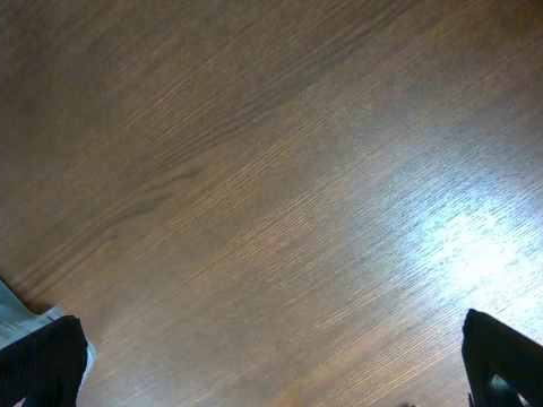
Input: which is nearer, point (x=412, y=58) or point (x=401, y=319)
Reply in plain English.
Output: Of point (x=412, y=58) and point (x=401, y=319), the camera is closer to point (x=412, y=58).
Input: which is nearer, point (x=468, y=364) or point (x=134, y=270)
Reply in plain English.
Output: Of point (x=468, y=364) and point (x=134, y=270), the camera is closer to point (x=468, y=364).
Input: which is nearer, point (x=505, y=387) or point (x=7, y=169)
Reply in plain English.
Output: Of point (x=505, y=387) and point (x=7, y=169), the camera is closer to point (x=505, y=387).
